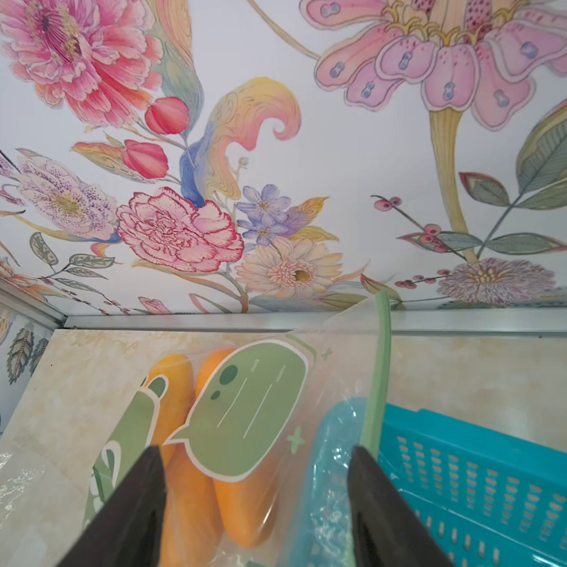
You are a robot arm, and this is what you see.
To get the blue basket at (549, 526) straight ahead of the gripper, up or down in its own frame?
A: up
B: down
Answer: B: down
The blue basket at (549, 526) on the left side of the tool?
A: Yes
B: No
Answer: B: No
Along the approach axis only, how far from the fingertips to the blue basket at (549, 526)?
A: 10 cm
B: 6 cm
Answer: B: 6 cm
